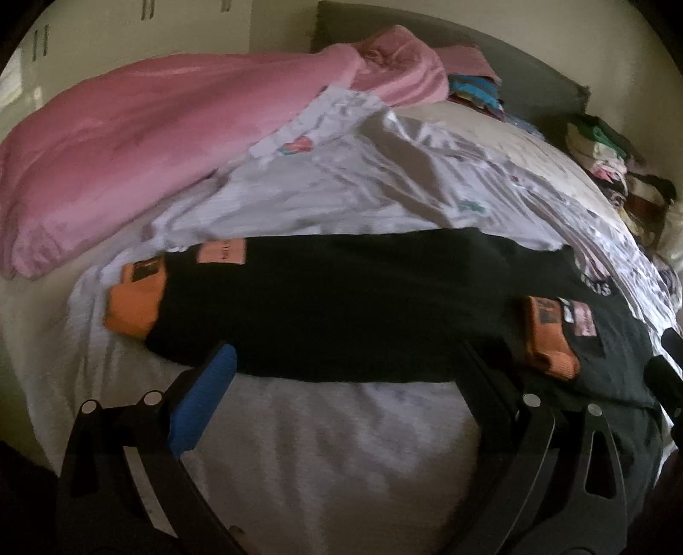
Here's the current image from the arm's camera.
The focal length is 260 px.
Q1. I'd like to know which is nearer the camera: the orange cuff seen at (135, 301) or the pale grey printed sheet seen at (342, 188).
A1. The orange cuff.

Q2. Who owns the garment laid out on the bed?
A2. The photo can't tell.

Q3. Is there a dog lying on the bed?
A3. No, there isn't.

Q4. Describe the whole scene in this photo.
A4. A black garment with orange ends is spread out on a bed with pale, rumpled bedding, and dark gripper parts show in the foreground. A pink cover is bunched along the left and back of the bed, in front of a dark headboard. A pile of fabric is stacked on the right, and pale cabinets stand at the back left.

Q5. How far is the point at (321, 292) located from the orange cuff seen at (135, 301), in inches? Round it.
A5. 6 inches.

